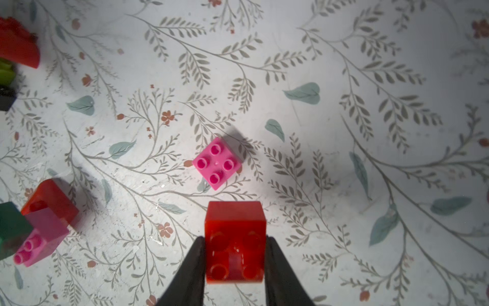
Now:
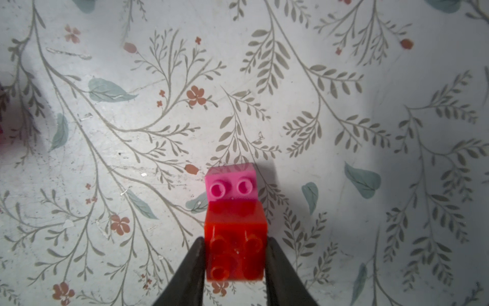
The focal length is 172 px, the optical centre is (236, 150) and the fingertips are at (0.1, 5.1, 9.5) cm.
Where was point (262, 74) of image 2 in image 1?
[197, 77]
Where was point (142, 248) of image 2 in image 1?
[186, 239]
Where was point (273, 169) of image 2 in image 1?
[238, 129]
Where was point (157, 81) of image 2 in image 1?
[142, 124]
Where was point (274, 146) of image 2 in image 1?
[230, 113]
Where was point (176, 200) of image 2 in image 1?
[190, 190]
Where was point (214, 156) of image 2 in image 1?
[197, 145]
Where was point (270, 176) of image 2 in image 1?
[239, 134]
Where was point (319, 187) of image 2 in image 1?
[277, 119]
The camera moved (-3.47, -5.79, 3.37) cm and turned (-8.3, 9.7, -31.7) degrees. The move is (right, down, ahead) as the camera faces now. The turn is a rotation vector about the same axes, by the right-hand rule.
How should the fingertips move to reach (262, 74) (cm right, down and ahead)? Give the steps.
In image 1: (197, 77)
Lens distortion: small
Without the rotation = (197, 77) rotated by (8.3, -9.7, 31.7) degrees = (220, 24)
Disparity in y = 24 - 74 = -50 px
Pixels from centre = 24 - 150 = -126 px
Depth = (focal length × move down - pixels from centre × move ahead) / disparity = (172 × (-5.79) - (-126) × 3.37) / (-50) = (-995.88 - (-424.62)) / (-50) = -571.26 / (-50) = 11.4 cm
Right of the camera ≈ 1.7 cm
Down from the camera ≈ -4.7 cm
From the fingertips = (right, down, depth) - fingertips = (1.7, -4.7, 11.4) - (0.1, 5.1, 9.5) = (1.6, -9.8, 1.9) cm
Between the fingers? no
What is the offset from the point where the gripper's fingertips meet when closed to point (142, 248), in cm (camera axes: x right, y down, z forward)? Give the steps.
In image 1: (186, 239)
Lens distortion: small
Without the rotation = (186, 239) rotated by (8.3, -9.7, 31.7) degrees = (122, 169)
Disparity in y = 169 - 248 = -79 px
Pixels from centre = 169 - 150 = 19 px
Depth = (focal length × move down - pixels from centre × move ahead) / disparity = (172 × (-5.79) - 19 × 3.37) / (-79) = (-995.88 - 64.03) / (-79) = -1059.91 / (-79) = 13.4 cm
Right of the camera ≈ -7.4 cm
Down from the camera ≈ 7.2 cm
From the fingertips = (right, down, depth) - fingertips = (-7.4, 7.2, 13.4) - (0.1, 5.1, 9.5) = (-7.5, 2.1, 3.9) cm
Between the fingers? no
